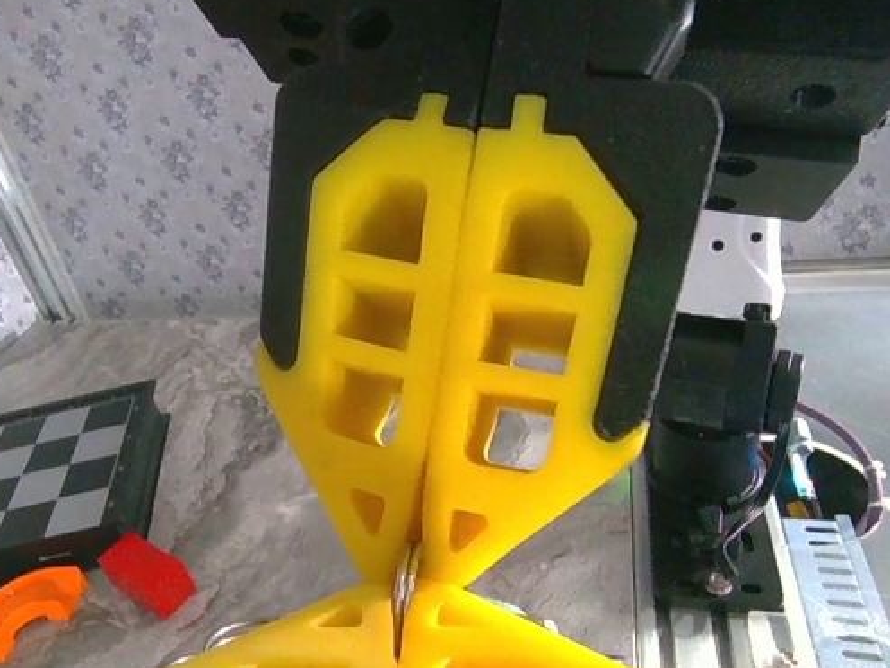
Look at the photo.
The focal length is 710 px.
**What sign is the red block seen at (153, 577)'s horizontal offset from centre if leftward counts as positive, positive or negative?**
positive

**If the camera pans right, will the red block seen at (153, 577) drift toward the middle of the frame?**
no

